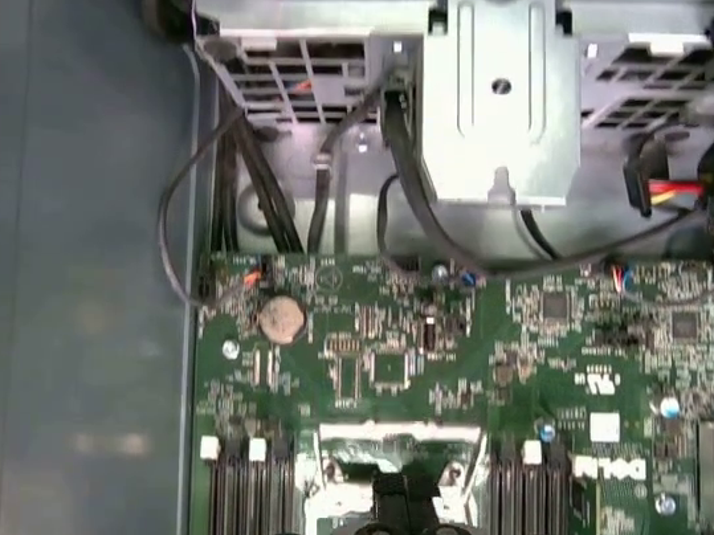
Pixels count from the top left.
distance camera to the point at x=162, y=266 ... 208 mm.
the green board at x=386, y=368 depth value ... 235 mm.
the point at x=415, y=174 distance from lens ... 167 mm.
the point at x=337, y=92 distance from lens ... 212 mm.
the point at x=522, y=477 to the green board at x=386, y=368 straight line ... 76 mm.
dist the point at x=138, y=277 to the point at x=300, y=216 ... 91 mm.
